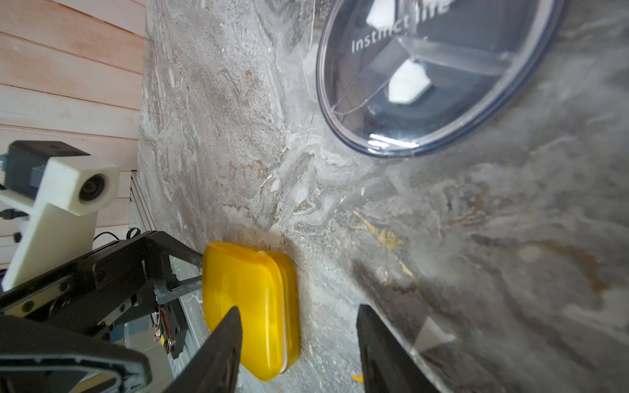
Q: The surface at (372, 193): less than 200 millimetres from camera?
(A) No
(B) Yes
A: B
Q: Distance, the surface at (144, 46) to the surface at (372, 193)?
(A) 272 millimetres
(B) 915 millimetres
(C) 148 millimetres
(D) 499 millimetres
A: D
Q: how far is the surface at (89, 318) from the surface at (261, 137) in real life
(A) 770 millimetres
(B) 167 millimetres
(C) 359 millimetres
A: B
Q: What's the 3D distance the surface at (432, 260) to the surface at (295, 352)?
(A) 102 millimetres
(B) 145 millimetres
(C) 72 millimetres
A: A
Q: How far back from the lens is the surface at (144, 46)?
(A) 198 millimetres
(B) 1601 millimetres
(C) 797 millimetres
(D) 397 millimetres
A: D
